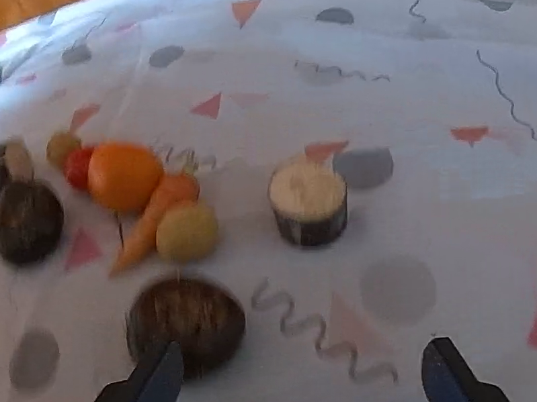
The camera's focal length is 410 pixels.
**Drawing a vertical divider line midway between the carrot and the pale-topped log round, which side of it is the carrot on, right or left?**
left

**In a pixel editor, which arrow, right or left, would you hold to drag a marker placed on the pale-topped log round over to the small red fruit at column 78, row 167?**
left

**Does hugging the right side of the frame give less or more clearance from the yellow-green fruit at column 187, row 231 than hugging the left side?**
more

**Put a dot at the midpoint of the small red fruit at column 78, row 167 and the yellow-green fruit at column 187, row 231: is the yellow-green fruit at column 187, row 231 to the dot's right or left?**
right

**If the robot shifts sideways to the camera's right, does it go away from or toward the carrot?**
away from

